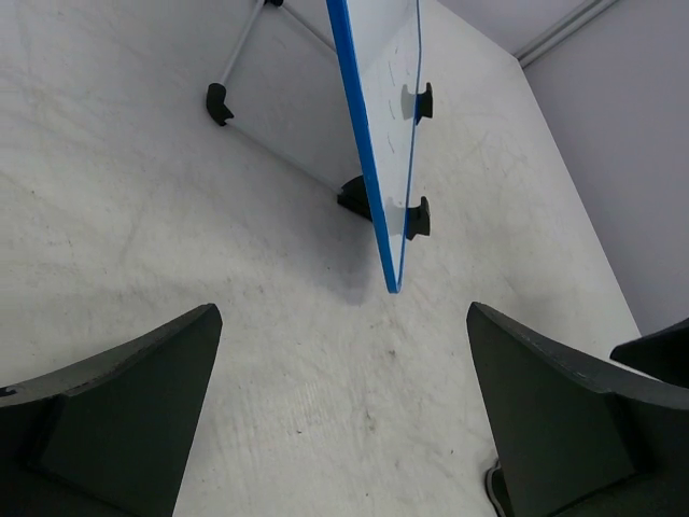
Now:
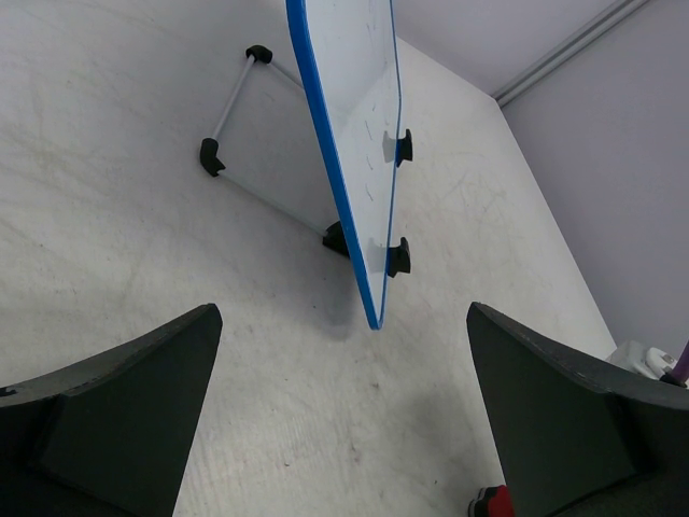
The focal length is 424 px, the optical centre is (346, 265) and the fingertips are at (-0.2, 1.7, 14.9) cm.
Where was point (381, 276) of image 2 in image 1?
[400, 238]
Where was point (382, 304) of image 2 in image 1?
[400, 267]
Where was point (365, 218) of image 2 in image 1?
[385, 174]
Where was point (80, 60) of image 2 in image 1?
out of view
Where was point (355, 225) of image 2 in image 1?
[379, 184]
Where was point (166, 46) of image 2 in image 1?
out of view
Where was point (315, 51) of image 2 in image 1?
out of view
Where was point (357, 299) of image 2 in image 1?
[375, 262]
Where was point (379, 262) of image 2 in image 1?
[398, 223]
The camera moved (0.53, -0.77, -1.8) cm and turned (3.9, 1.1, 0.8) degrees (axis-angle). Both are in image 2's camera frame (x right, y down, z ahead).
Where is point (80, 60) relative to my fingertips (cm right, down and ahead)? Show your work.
Same point in image 1: out of view, so can't triangulate
Estimated depth ≈ 24.3 cm
Right of the camera ≈ -15.5 cm
Down from the camera ≈ -11.9 cm
From the fingertips = (right, down, depth) - fingertips = (-15.5, -11.9, 24.3) - (-0.2, 1.7, 14.9) = (-15.3, -13.6, 9.4) cm
Would the fingertips close on that exact spot? no
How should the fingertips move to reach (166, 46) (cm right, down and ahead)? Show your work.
Same point in image 1: out of view, so can't triangulate
Estimated depth ≈ 29.4 cm
Right of the camera ≈ -12.7 cm
Down from the camera ≈ -15.3 cm
From the fingertips = (right, down, depth) - fingertips = (-12.7, -15.3, 29.4) - (-0.2, 1.7, 14.9) = (-12.5, -17.0, 14.5) cm
Would the fingertips close on that exact spot? no
